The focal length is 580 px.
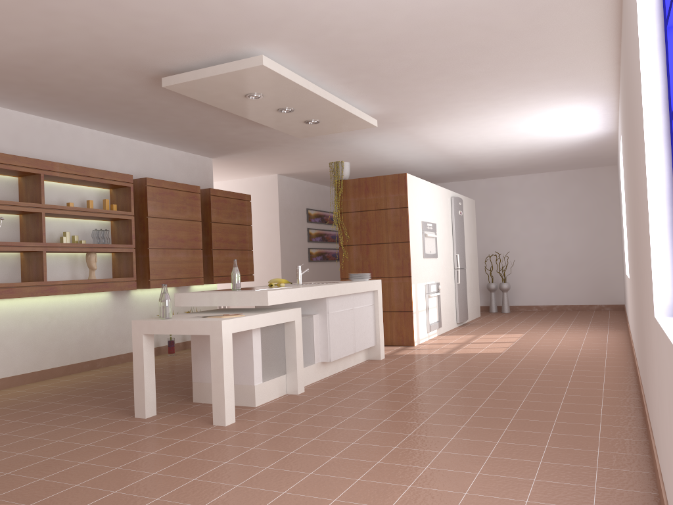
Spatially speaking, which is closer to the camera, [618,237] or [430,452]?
[430,452]

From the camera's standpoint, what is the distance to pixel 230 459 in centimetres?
293

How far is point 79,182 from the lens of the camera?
18.6ft

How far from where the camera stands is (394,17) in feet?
12.0

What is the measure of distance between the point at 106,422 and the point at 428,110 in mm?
4117

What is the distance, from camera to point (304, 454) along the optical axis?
9.73 ft

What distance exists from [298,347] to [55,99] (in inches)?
119

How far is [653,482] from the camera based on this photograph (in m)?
2.40

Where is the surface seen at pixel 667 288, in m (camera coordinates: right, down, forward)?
(1.21, 0.13, 2.13)

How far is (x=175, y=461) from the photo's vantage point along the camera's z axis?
2924 millimetres

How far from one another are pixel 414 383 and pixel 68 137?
4.16 metres

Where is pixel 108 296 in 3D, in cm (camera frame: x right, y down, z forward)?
(-243, 47, 621)

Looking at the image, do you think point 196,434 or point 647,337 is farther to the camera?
point 196,434

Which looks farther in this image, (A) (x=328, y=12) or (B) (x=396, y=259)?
(B) (x=396, y=259)

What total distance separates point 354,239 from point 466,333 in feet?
6.82

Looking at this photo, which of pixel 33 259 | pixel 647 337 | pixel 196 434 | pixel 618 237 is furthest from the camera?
pixel 618 237

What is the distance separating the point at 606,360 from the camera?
5.25 meters

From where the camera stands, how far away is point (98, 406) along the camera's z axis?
4.27 metres

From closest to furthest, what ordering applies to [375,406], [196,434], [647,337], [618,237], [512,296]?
[647,337] → [196,434] → [375,406] → [618,237] → [512,296]

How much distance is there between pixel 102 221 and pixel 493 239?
7.25 m

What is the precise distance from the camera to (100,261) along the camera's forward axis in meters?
6.05

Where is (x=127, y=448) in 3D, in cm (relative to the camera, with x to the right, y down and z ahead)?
(-115, 107, 320)

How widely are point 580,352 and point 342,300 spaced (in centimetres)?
252
